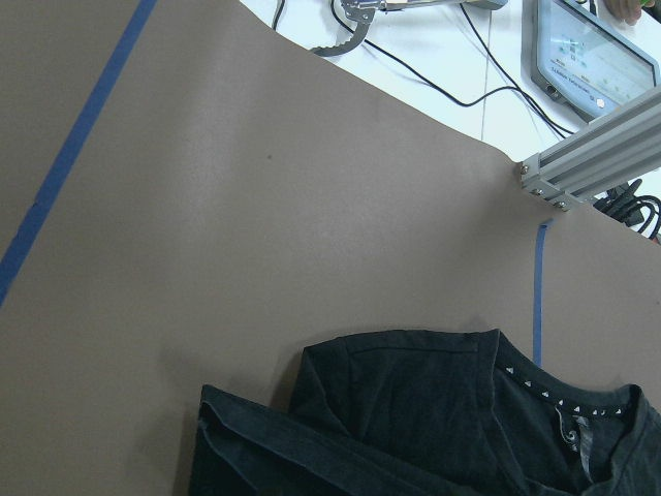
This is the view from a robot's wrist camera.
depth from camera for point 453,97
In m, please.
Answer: 0.650
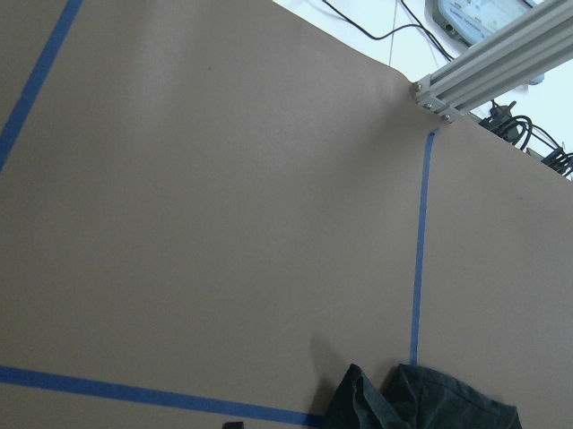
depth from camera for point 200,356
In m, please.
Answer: 0.324
